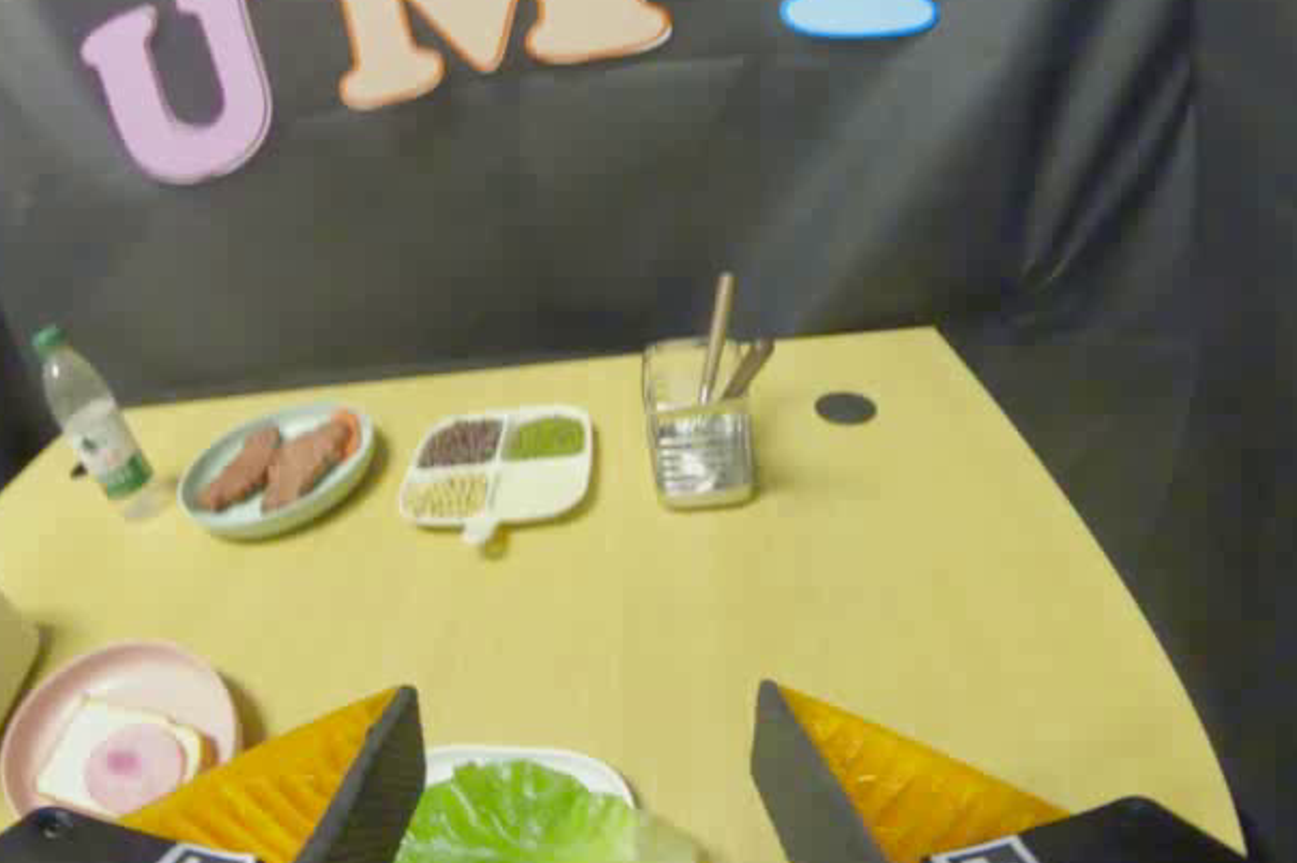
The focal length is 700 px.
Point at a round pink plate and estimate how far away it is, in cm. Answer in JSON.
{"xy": [153, 679], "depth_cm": 39.1}
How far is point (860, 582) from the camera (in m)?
0.435
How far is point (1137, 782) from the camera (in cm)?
24.7
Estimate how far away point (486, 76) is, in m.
0.655
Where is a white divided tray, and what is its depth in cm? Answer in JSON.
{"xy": [516, 490], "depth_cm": 55.8}
